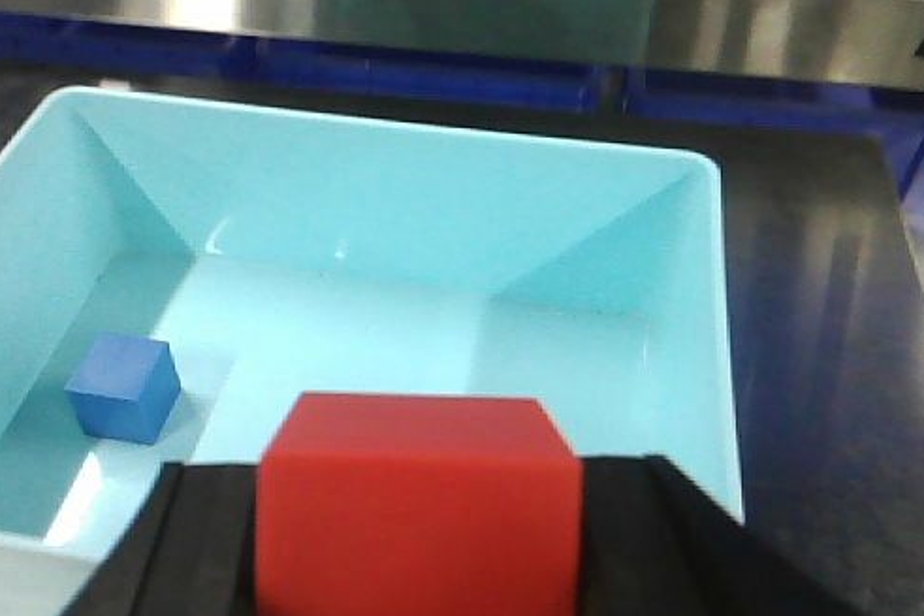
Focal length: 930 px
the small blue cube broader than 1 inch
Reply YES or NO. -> YES
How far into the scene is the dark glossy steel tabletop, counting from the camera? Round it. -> about 17 inches
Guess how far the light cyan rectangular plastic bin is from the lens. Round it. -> about 18 inches
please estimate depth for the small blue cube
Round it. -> about 16 inches
